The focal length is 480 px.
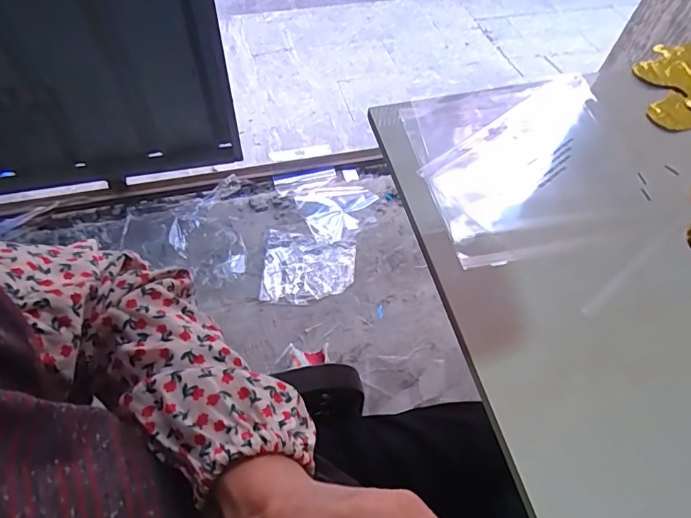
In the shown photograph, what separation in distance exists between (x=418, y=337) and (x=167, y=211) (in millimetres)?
845

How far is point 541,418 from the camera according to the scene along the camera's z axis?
342mm

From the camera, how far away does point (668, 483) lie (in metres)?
0.328

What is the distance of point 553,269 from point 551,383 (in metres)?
0.103

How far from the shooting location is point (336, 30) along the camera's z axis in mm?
2636

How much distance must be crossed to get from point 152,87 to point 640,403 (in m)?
1.176

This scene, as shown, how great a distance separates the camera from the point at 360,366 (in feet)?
3.934

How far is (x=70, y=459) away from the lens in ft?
0.729

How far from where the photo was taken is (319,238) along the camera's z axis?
142.8 cm

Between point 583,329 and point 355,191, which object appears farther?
point 355,191

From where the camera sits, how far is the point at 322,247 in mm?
1417

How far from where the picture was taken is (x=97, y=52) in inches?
39.37

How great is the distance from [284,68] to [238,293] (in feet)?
4.318

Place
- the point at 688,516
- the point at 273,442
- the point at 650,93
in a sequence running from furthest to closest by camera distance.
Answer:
the point at 650,93 → the point at 688,516 → the point at 273,442

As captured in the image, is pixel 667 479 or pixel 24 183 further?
pixel 24 183

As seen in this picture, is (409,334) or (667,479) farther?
(409,334)

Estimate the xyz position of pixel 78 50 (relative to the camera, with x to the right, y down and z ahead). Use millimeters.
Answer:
(-553, -433, 981)

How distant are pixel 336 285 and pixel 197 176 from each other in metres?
0.592

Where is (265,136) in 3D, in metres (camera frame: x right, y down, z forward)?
(-0.312, -0.471, 1.844)

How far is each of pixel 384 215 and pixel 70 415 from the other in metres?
1.307

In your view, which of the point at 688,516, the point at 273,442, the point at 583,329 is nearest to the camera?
the point at 273,442

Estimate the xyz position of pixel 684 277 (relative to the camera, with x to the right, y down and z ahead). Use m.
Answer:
(0.284, 0.015, 0.410)

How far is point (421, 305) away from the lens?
131.8cm
